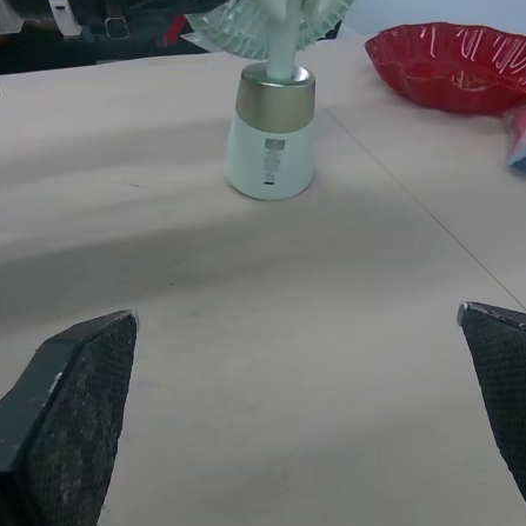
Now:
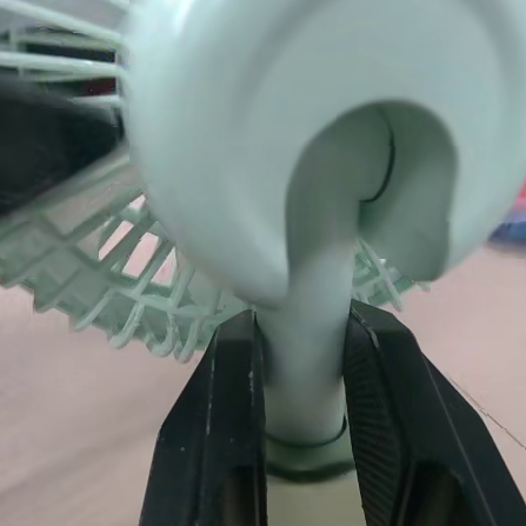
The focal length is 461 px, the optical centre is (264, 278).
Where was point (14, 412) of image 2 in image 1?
[174, 225]
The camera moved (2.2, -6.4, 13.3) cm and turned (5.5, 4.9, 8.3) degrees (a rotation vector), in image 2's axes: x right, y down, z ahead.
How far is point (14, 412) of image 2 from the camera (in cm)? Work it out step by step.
Same point in image 1: (174, 225)
Lens distortion: small
Without the rotation = (174, 225) rotated by (-5.5, -4.9, -8.3) degrees = (129, 285)
Shift in y = 285 - 412 = -127 px
Pixels from centre = 285 - 278 = 7 px
Depth = (focal length × move down - pixels from centre × move ahead) / shift = (461 × (-6.4) - 7 × 13.3) / (-127) = (-2950.4 - 93.1) / (-127) = -3043.5 / (-127) = 24.0 cm
